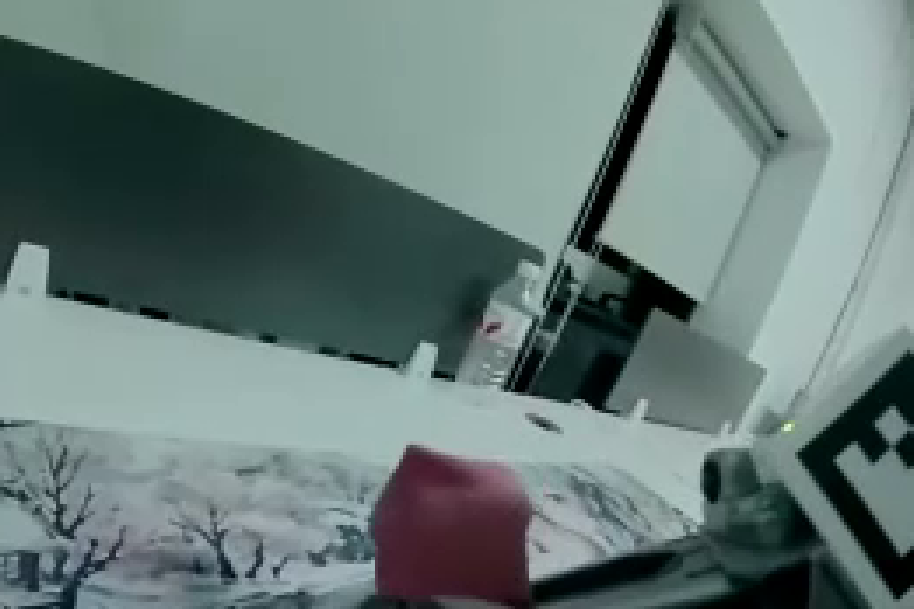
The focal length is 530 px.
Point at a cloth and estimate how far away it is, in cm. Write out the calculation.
Pixel: (453, 523)
Edge pixels: (372, 521), (526, 530)
Apparent size = √((526 - 372)² + (530 - 521)²) = 154 px
Physical size ≈ 5.9 cm
Distance from the camera = focal length × physical size / apparent size = 530 × 5.9 / 154 = 20.3 cm
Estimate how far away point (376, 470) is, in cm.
47.4
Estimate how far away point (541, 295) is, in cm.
116.8
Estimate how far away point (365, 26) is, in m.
0.743
